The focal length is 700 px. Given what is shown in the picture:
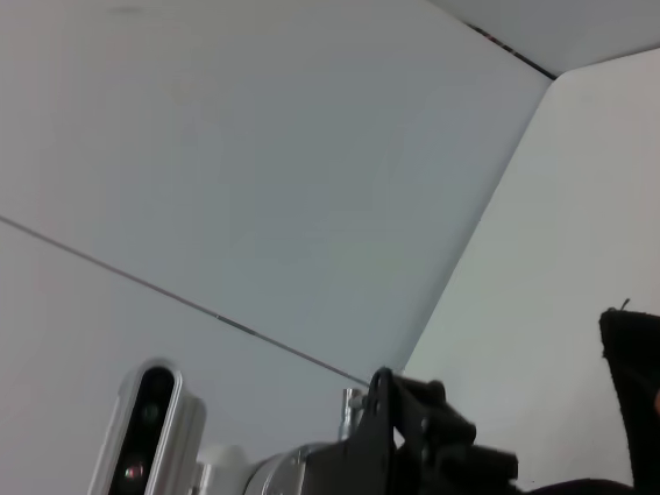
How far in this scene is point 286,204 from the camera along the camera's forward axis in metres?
0.75

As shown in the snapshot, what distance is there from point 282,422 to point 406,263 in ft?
0.72

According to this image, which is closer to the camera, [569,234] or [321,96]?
[569,234]

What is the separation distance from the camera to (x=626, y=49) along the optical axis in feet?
2.17

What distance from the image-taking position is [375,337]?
786 mm

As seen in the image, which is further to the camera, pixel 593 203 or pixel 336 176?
pixel 336 176

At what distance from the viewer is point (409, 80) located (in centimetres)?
76.4

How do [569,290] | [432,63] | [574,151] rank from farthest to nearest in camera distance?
1. [432,63]
2. [574,151]
3. [569,290]

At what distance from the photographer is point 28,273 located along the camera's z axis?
69.2 cm

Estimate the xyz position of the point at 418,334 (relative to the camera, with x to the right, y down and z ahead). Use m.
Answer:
(0.100, 0.099, 0.798)

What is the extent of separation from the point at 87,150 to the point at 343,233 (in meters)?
0.27

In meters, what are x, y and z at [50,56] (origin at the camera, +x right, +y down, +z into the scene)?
(-0.265, -0.182, 0.677)

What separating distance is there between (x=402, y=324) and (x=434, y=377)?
0.310 feet

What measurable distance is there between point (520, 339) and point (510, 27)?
33.5cm

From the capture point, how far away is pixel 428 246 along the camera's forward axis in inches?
31.10

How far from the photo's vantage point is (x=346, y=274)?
2.528ft

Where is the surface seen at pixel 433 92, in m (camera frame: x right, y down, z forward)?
(0.114, -0.170, 0.772)

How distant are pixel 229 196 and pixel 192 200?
3.8cm

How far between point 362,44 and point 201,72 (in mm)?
172

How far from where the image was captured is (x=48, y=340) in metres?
0.70

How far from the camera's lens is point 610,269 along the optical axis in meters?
0.54

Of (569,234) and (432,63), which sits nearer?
(569,234)

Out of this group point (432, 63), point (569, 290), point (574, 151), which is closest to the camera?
point (569, 290)
